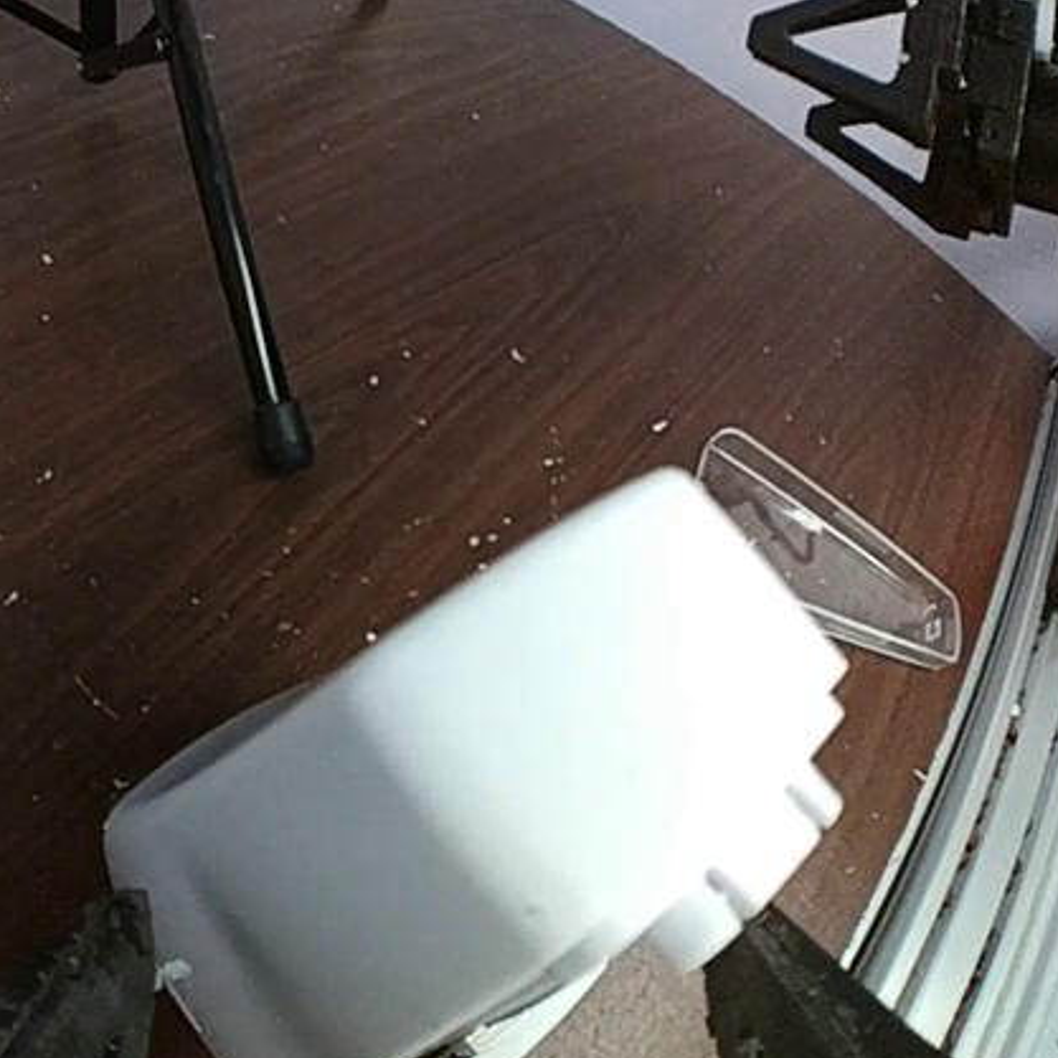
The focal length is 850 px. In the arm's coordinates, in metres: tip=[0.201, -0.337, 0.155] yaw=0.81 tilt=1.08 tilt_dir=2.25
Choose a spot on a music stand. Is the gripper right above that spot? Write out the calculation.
Music stand: at (171, 39)
Where the gripper would land: (429, 946)
Error right in the image: about -0.087 m
Error up in the image: about 0.268 m
Image right, in the arm's axes = (cos(yaw), sin(yaw)) = (cos(0.81), sin(0.81)) = (0.689, 0.724)
Image up, in the arm's axes = (-sin(yaw), cos(yaw)) = (-0.724, 0.689)
Move = error right * image right + error up * image up = -0.087 * (0.689, 0.724) + 0.268 * (-0.724, 0.689) = (-0.254, 0.122) m
New position = tip + move = (0.201, -0.337) + (-0.254, 0.122) = (-0.053, -0.215) m
Distance to move = sqrt((-0.254)^2 + 0.122^2) = 0.282 m
Lined up (within 0.02 m)? 0.282 >= 0.02, so no
